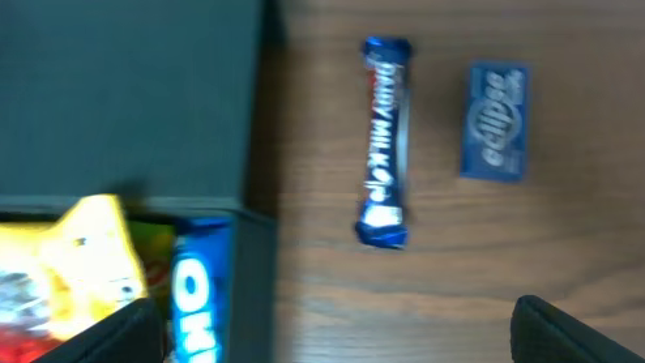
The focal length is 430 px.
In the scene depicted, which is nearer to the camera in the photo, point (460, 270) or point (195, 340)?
point (195, 340)

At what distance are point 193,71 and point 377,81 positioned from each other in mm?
118

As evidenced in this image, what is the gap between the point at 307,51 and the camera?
32.7 centimetres

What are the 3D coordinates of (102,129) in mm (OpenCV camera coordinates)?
(-129, -30, 250)

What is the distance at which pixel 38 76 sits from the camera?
269 millimetres

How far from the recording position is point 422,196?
0.960ft

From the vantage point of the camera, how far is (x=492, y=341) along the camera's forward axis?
269 mm

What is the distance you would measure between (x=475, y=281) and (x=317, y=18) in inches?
8.91

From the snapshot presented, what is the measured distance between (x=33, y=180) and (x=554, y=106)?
337 millimetres

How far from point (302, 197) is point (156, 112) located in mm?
114

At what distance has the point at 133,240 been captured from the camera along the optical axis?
25.9cm

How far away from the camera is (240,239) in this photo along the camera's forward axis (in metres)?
0.244

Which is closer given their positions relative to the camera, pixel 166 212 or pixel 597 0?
pixel 166 212

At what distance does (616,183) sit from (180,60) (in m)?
0.288

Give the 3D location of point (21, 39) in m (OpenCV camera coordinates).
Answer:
(-0.198, -0.093, 0.279)

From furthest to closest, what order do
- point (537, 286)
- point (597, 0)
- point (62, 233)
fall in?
point (597, 0), point (537, 286), point (62, 233)

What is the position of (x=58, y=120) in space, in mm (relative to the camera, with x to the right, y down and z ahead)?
(-160, -37, 257)

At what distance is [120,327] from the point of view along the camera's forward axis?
0.081 metres

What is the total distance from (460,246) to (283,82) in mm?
176

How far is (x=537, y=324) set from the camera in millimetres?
79

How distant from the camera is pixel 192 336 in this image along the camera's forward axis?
0.788 ft

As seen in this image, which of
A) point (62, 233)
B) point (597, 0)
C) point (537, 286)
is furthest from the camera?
point (597, 0)

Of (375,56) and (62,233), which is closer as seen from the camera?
(62,233)
